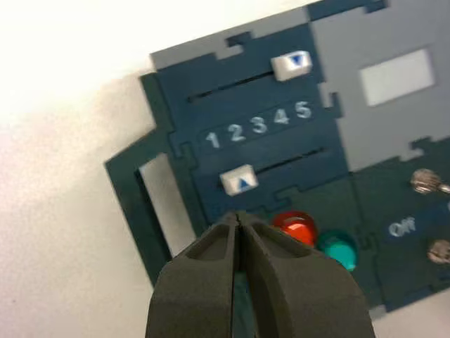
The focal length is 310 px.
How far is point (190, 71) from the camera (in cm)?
17.9
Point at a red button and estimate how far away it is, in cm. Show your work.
Position in the image: (296, 227)
Edges: (278, 214), (317, 235)
Span in the image = sqrt((317 - 278)**2 + (235 - 214)**2) = 44 px
True span ~ 2.9 cm
Distance = focal length * true span / span in the image = 310 * 2.9 / 44 = 20.4 cm
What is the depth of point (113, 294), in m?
0.277
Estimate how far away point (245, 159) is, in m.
0.189
